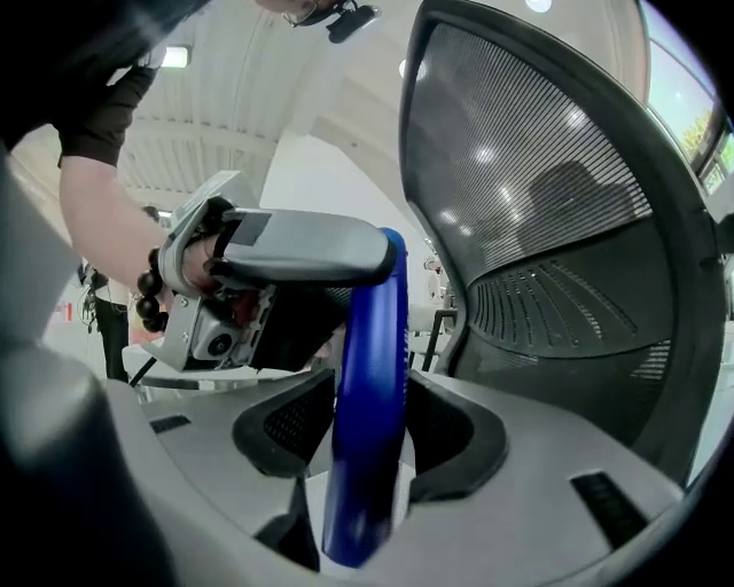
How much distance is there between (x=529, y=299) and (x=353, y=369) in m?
0.230

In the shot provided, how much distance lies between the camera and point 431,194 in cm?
34.3

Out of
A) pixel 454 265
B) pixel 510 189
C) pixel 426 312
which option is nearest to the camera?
pixel 510 189

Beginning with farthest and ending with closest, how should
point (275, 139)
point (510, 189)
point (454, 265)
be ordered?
point (275, 139), point (454, 265), point (510, 189)

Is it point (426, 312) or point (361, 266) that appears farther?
point (426, 312)

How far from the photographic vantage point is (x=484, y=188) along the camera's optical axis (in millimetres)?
193

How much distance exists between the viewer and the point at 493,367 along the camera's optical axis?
0.229 metres

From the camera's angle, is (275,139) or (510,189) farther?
(275,139)

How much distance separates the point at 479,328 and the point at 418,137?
1.277ft

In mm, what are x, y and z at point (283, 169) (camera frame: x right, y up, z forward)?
(-779, 1112, 1324)

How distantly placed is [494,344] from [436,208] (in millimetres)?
305

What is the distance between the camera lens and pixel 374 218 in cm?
285.3

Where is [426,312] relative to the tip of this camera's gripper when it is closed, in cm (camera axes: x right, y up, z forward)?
(28.8, -5.9, 70.9)

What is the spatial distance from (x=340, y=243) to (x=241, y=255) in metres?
0.045

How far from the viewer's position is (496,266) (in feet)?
0.746

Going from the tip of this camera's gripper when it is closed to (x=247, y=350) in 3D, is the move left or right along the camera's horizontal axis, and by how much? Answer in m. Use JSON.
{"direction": "left", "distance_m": 0.084}

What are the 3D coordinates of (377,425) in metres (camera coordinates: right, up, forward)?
(0.004, -0.060, 0.065)

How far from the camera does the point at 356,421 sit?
0.217ft

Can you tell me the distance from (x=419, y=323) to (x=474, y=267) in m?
0.578

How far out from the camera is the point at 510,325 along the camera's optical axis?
0.687 feet

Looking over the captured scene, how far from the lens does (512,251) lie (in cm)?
18.6

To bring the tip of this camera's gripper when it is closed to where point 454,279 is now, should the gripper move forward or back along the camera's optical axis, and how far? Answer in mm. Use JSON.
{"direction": "forward", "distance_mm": 299}

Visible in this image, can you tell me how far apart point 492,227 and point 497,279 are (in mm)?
79

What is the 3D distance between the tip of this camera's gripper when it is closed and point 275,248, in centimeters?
8.7

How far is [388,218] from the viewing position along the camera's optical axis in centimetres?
317.9

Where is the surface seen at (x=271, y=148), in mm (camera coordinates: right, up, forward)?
(-1155, 1681, 1570)

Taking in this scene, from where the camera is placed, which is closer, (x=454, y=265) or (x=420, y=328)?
(x=454, y=265)
